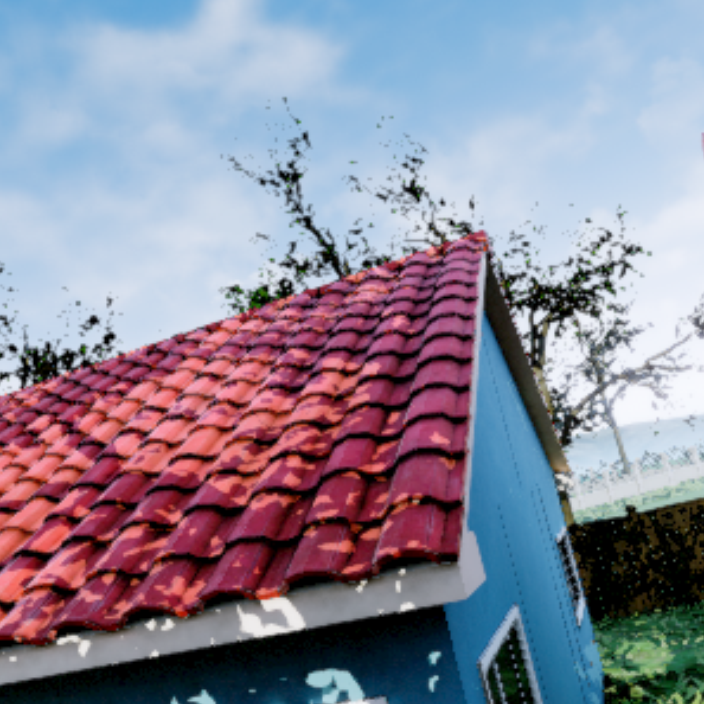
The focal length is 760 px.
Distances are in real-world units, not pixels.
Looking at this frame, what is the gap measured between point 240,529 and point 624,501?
2145 inches

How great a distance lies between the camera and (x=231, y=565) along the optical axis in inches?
173

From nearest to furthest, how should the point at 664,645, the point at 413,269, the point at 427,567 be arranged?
1. the point at 427,567
2. the point at 413,269
3. the point at 664,645

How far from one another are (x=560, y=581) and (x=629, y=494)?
51.4 meters

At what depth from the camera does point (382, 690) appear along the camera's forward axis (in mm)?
4520

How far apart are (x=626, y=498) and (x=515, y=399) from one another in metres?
50.1

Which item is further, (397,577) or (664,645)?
(664,645)

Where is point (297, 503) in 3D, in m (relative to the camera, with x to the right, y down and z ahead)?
(-0.37, 1.05, 5.02)

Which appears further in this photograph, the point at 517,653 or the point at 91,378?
the point at 91,378

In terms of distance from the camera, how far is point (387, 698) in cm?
450

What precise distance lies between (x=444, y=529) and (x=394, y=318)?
368 centimetres

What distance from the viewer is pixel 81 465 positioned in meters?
7.26

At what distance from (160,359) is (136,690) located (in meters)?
5.68

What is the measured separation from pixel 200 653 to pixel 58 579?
3.72ft

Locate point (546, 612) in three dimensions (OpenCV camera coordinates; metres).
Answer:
(2.24, 3.04, 8.44)

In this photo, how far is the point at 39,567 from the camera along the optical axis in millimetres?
5618

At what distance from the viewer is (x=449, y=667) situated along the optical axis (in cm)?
441

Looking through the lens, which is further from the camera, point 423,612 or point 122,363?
point 122,363

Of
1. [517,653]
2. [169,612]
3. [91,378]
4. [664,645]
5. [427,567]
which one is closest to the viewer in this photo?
[427,567]

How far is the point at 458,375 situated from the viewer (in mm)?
5902

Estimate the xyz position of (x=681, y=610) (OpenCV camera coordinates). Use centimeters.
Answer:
(756, 600, 1683)

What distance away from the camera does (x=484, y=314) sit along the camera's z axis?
1043cm

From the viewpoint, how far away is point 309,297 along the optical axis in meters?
10.2
